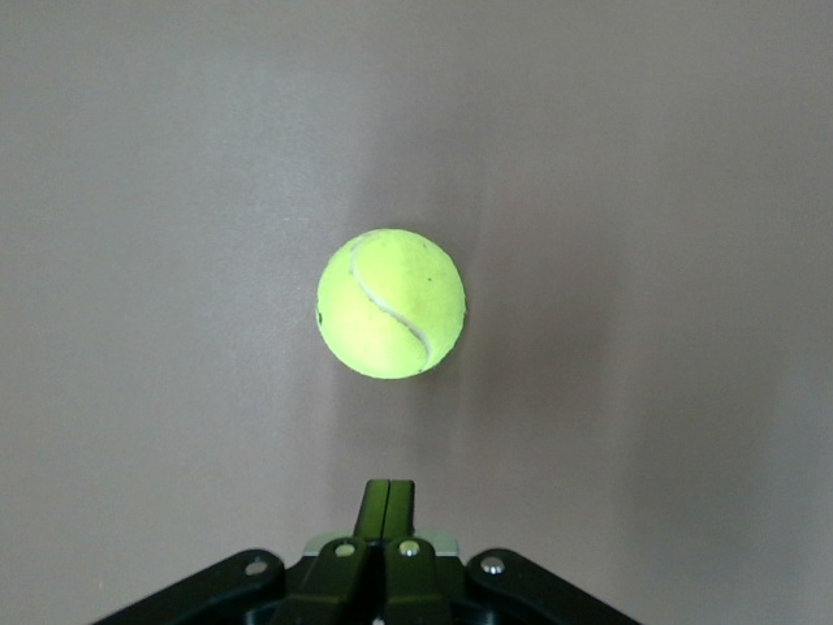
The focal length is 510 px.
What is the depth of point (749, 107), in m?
0.259
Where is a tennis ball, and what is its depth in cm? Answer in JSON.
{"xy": [392, 298], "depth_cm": 21.6}
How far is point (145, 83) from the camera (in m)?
0.237
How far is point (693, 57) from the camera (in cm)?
25.5
